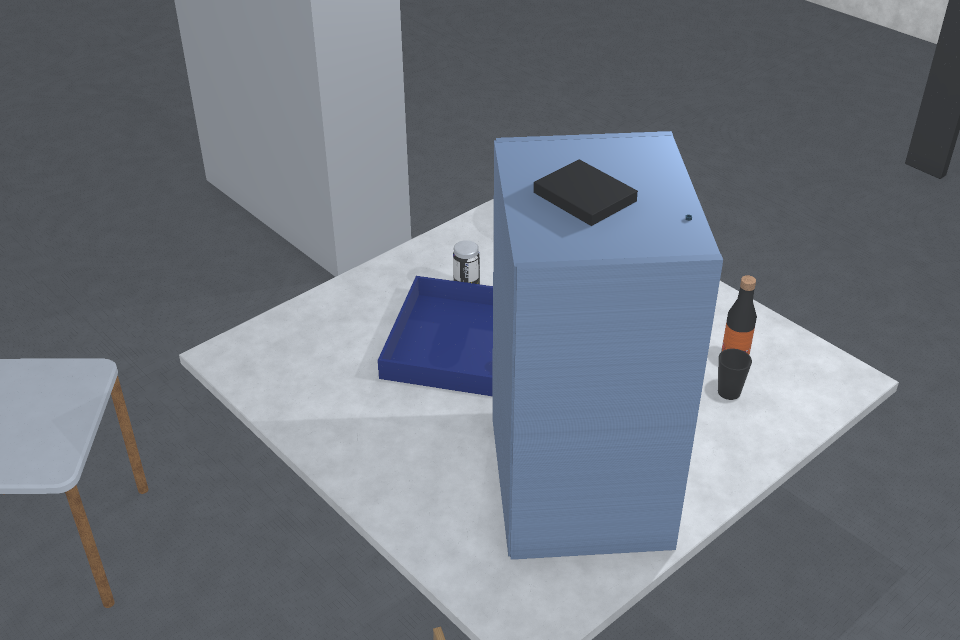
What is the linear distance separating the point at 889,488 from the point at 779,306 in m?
0.821

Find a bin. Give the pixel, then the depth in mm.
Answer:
(442,337), 2555 mm

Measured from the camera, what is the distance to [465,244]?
261.9 cm

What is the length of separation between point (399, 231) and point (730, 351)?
1.829 metres

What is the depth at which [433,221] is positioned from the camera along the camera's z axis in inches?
164.11

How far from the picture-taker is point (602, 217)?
1.751 m

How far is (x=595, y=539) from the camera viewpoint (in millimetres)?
2053

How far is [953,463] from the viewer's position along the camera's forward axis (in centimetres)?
322.1

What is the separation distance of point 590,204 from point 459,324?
887mm

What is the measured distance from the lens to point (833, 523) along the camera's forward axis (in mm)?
3051

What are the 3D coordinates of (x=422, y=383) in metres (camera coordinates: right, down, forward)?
(-0.123, 0.135, 2.432)

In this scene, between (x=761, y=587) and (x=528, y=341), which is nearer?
(x=528, y=341)

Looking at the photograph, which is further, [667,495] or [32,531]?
[32,531]

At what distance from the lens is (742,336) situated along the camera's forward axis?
2397 millimetres

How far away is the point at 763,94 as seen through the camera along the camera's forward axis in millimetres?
4918

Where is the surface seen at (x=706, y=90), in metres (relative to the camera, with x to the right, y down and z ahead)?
(0.982, -0.995, 4.948)

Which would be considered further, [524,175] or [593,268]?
[524,175]

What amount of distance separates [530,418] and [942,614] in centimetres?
154.8

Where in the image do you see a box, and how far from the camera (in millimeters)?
(585, 192), 1778 millimeters
